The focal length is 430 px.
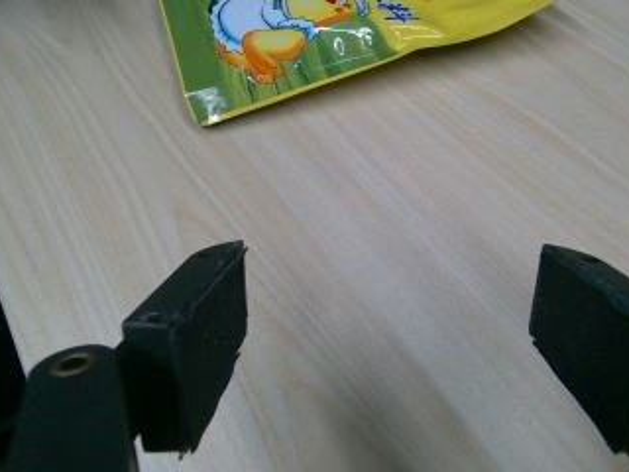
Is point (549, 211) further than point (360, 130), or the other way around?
point (360, 130)

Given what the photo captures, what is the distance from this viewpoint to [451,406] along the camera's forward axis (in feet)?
0.429

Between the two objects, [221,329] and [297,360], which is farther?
[297,360]

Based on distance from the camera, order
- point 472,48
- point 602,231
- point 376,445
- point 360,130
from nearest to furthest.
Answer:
1. point 376,445
2. point 602,231
3. point 360,130
4. point 472,48

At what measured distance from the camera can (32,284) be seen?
0.546 feet

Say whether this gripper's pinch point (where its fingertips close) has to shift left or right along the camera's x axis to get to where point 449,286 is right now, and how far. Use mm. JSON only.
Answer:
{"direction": "right", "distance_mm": 31}

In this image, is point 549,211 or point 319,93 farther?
point 319,93

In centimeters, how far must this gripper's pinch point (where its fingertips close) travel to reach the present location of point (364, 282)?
4.6

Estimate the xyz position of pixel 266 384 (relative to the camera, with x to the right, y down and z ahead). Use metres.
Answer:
(-0.015, 0.048, 0.140)

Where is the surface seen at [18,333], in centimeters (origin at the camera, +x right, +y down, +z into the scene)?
(-10.3, 3.4, 15.6)

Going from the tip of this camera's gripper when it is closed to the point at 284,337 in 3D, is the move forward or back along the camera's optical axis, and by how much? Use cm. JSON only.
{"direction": "forward", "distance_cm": 3.6}

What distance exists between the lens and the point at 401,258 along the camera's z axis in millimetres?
159

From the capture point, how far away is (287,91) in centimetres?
19.7

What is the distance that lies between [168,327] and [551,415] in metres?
0.120

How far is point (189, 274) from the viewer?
8.4cm

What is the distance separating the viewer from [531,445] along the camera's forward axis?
123 mm

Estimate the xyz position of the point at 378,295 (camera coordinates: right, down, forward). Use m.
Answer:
(0.023, 0.021, 0.152)

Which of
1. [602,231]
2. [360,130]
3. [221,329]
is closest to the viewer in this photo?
[221,329]

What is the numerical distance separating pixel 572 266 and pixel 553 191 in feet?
0.335

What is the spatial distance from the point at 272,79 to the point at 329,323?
0.116 metres

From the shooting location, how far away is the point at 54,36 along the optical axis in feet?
0.822

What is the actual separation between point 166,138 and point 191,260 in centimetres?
13.0

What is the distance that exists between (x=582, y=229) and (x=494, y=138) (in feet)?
0.181

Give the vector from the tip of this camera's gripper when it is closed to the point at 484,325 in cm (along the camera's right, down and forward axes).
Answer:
(4.1, 2.4, 3.2)

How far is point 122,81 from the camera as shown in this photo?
225 millimetres

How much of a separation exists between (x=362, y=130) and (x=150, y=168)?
0.314 feet

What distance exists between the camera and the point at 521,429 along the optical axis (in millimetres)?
125
